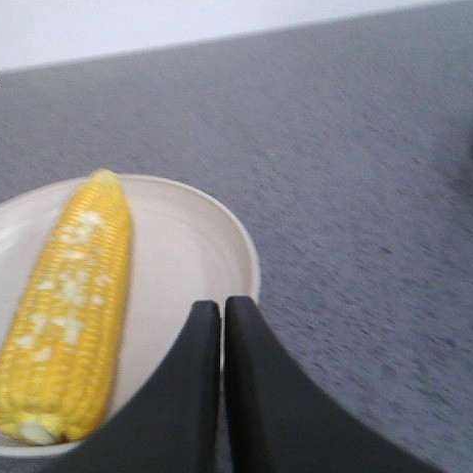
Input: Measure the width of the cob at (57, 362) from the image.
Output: Best guess: 4.7 cm.
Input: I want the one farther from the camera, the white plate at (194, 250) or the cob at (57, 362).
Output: The more distant is the white plate.
